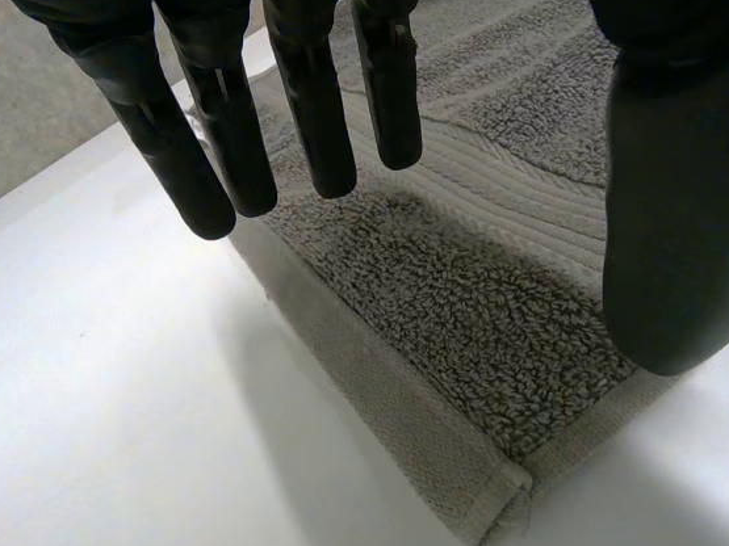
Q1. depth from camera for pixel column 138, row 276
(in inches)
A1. 10.7 inches

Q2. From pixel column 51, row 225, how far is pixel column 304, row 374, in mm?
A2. 335 millimeters

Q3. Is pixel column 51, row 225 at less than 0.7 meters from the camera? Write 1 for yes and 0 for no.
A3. 1

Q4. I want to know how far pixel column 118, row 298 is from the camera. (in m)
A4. 0.264 meters

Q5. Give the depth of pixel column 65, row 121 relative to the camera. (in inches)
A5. 23.8 inches

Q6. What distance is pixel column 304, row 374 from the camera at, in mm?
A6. 171 millimeters

